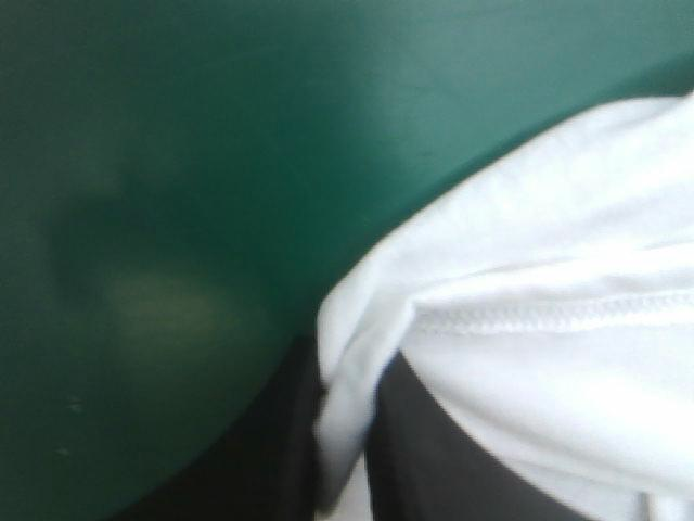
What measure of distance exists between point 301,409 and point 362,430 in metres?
0.019

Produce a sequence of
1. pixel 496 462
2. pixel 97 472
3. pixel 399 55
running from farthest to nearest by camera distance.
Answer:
pixel 97 472
pixel 399 55
pixel 496 462

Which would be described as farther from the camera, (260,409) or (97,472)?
(97,472)

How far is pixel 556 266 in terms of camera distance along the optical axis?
11.1cm

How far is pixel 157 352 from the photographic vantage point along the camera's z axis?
0.115 meters

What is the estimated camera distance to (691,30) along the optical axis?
0.318ft

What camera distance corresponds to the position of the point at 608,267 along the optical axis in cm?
11.2

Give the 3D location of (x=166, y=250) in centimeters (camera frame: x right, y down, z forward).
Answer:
(-3.5, 0.3, 10.6)

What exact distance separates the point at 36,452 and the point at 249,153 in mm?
86

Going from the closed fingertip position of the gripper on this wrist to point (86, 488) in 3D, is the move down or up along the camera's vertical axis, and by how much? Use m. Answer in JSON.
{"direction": "down", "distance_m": 0.029}

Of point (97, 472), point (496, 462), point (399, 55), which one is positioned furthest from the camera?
point (97, 472)

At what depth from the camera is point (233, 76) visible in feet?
0.313

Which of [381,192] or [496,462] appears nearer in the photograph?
[496,462]

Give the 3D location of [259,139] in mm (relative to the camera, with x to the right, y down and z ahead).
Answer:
(-15, -18, 100)

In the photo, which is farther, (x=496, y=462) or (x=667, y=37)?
(x=667, y=37)

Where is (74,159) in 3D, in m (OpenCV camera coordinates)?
(-0.049, -0.014, 0.098)

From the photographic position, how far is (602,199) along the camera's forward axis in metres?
0.106

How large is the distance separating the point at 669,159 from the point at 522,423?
2.50 inches

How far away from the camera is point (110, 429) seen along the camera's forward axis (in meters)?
0.122

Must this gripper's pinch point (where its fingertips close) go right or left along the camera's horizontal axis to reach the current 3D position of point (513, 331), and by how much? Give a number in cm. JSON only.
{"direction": "right", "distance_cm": 3.5}

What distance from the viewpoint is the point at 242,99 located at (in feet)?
0.318

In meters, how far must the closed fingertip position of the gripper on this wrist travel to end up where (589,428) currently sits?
0.055

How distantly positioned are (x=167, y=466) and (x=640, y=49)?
133 millimetres

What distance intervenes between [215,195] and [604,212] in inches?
3.01

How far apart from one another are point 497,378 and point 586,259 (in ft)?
0.103

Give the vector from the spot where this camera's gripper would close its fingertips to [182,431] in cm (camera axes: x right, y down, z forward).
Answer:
(-3.8, 1.4, 0.4)

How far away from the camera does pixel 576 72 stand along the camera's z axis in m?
0.099
